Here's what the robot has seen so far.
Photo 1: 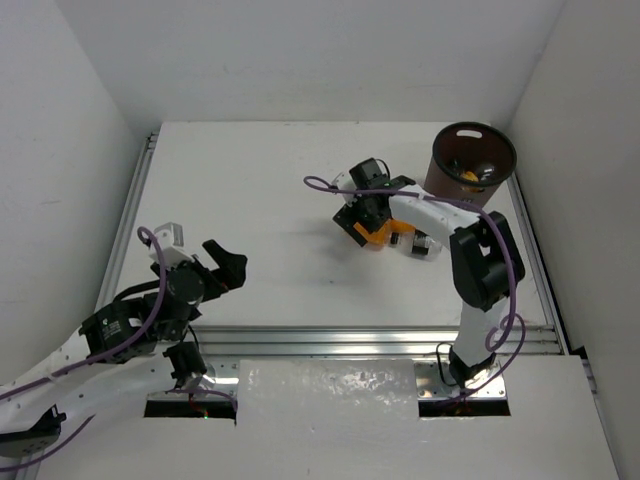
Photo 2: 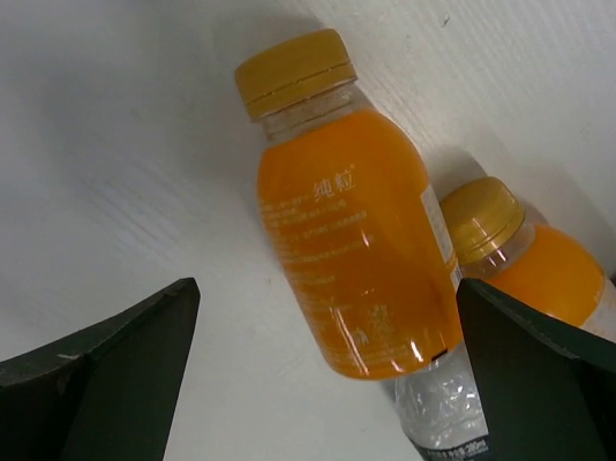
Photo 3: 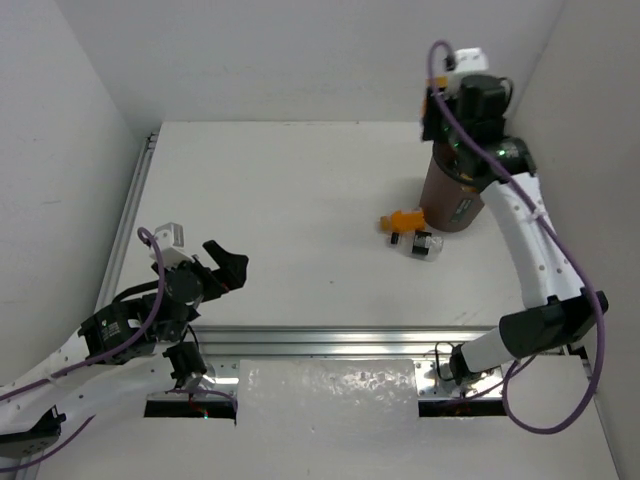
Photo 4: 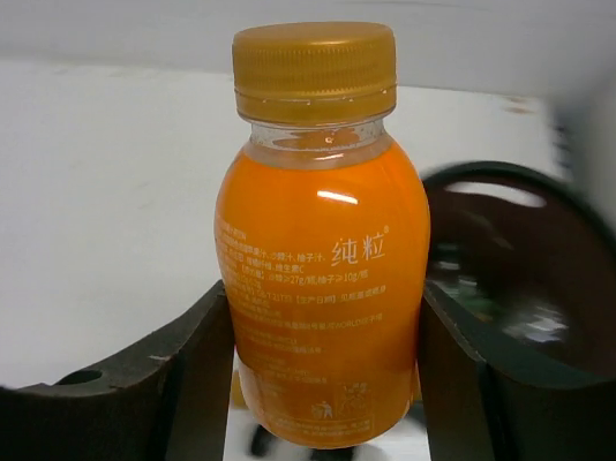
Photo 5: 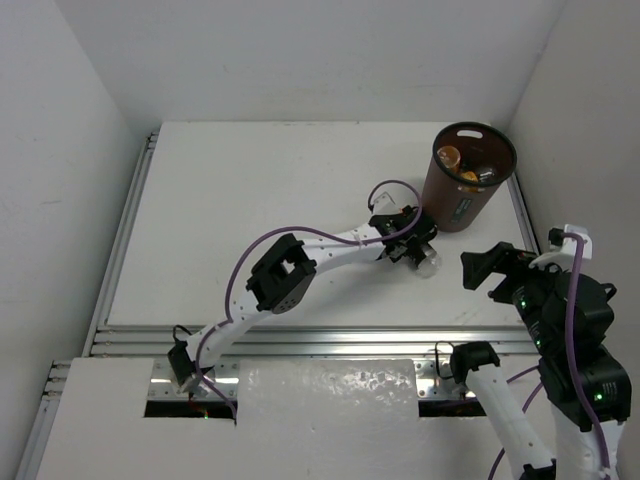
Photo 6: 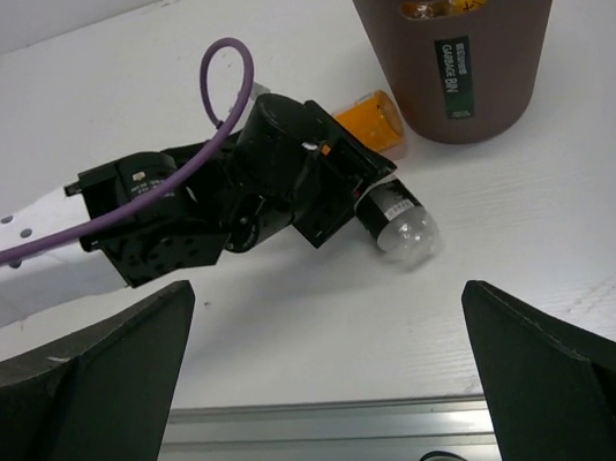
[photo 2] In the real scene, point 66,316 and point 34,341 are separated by 2.0 centimeters, point to point.
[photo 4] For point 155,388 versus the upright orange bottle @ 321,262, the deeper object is the upright orange bottle @ 321,262.
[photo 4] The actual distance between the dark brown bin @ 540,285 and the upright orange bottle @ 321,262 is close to 31.2 centimeters.
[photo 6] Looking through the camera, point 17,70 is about 91.3 centimeters away.
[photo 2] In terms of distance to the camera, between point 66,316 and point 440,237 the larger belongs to point 66,316.
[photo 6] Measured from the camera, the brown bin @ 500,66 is 38.8 centimeters away.
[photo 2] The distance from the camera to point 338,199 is 13.4 centimeters.
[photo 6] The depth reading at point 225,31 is 73.3 centimeters.
